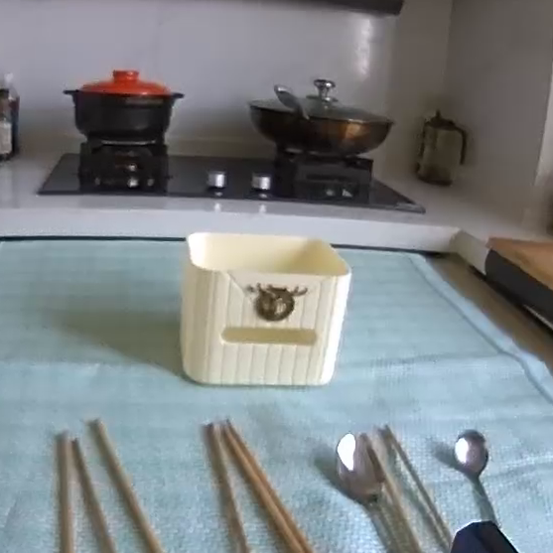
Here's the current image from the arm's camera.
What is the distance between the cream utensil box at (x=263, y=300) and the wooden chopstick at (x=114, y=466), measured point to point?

214 mm

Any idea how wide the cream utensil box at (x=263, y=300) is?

163 mm

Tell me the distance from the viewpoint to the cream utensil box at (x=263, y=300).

588 mm

